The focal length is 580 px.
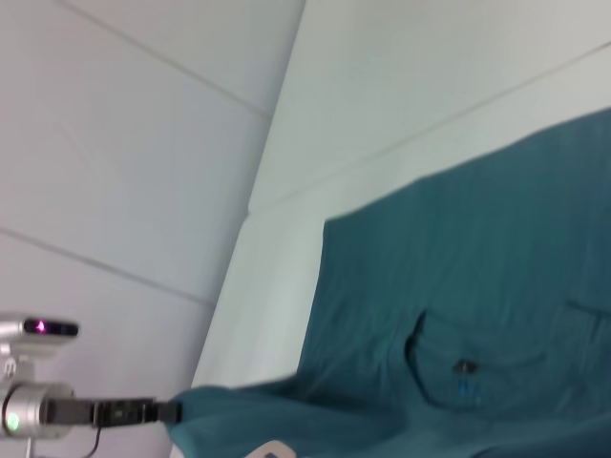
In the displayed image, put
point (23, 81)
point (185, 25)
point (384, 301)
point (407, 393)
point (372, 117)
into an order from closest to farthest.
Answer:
point (407, 393) < point (384, 301) < point (372, 117) < point (23, 81) < point (185, 25)

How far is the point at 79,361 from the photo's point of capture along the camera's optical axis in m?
0.924

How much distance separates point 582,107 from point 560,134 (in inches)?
1.00

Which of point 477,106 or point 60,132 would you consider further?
point 60,132

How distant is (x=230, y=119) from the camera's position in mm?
1079

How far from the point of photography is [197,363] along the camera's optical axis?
1013mm

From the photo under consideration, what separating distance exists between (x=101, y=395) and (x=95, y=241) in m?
0.247

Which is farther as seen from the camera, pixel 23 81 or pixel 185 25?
pixel 185 25

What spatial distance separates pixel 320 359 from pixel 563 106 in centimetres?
35.0

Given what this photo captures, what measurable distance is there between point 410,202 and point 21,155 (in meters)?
0.632

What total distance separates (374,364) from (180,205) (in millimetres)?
575

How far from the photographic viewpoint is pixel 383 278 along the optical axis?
59.5 cm

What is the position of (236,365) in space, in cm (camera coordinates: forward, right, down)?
(83.6, -10.8, 19.5)

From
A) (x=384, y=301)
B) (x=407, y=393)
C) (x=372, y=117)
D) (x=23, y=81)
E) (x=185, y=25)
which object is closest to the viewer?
(x=407, y=393)

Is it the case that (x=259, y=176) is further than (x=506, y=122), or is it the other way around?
(x=259, y=176)

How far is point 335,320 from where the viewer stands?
25.26 inches

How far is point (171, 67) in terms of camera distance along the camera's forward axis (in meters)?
1.033

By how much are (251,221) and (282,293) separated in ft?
0.784

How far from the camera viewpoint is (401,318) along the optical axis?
0.554 m

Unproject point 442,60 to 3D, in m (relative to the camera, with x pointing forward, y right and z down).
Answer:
(0.663, 0.149, -0.194)

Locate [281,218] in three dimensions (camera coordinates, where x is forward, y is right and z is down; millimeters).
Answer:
(893, -47, -20)

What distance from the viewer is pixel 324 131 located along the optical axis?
875 millimetres

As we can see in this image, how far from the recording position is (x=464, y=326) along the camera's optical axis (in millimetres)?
481
